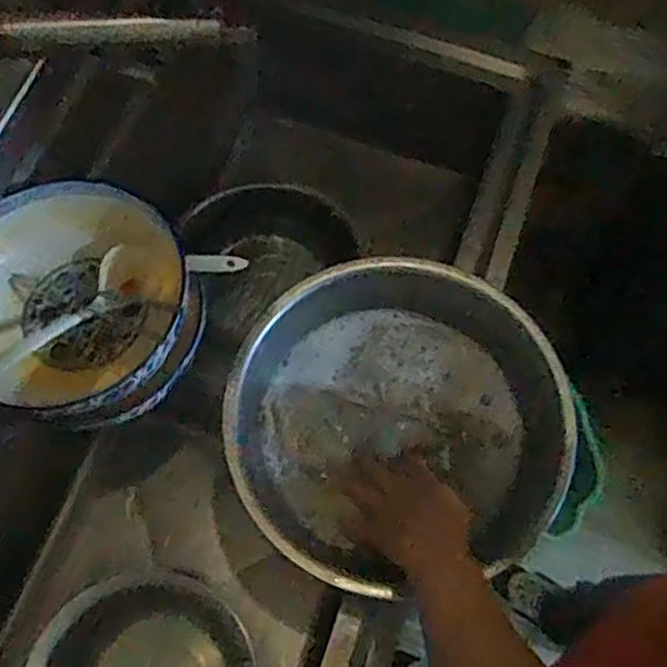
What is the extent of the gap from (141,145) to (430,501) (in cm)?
70.9

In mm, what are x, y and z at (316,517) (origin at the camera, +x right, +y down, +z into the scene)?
(-18, 188, 727)

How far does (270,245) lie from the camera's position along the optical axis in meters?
1.046

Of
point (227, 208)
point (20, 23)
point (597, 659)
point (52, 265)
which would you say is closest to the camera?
point (20, 23)

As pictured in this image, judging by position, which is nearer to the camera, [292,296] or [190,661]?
[292,296]

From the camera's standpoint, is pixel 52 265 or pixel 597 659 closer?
pixel 597 659

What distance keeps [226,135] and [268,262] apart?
228 mm

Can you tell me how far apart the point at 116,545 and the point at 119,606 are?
7.6 cm

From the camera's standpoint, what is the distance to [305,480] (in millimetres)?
738

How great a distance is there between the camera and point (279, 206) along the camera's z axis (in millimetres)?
1040

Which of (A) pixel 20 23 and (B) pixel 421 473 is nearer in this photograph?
(A) pixel 20 23

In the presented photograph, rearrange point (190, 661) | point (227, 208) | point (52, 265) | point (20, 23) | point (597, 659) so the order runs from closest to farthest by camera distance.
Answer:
point (20, 23) < point (597, 659) < point (52, 265) < point (190, 661) < point (227, 208)

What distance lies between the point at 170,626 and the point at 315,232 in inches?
22.40

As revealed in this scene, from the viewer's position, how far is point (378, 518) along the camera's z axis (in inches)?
28.89

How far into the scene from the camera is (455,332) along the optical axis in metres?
0.795

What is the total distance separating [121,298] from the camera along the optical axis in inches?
28.36

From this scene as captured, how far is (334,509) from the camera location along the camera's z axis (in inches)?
28.84

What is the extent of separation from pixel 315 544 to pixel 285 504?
1.97 inches

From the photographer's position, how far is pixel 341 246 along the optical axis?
1.057 metres

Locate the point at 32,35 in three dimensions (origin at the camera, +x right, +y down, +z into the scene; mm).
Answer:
(-143, -142, 338)

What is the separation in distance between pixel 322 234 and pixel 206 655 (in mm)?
589

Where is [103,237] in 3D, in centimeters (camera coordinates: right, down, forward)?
(-25.2, -10.6, 78.1)

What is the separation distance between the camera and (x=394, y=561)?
71.9 cm
